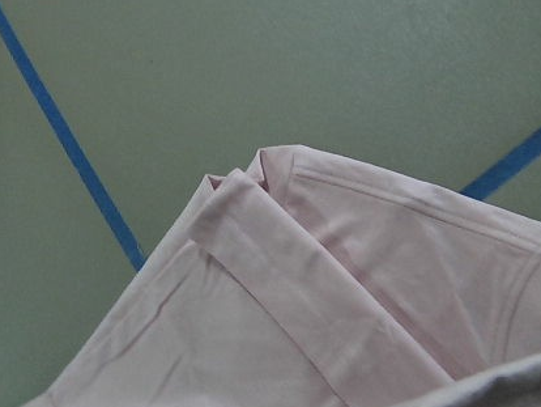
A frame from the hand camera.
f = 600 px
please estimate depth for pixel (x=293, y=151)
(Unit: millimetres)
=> 315 millimeters
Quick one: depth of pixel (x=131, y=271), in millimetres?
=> 343 millimeters
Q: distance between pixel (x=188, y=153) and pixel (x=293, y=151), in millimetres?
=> 65 millimeters
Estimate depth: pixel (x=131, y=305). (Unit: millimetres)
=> 336 millimeters
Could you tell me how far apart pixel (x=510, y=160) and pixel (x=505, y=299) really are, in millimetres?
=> 64 millimeters
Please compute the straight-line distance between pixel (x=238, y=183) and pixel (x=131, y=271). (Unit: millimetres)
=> 83 millimeters
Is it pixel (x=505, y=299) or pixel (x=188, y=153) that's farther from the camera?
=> pixel (x=188, y=153)
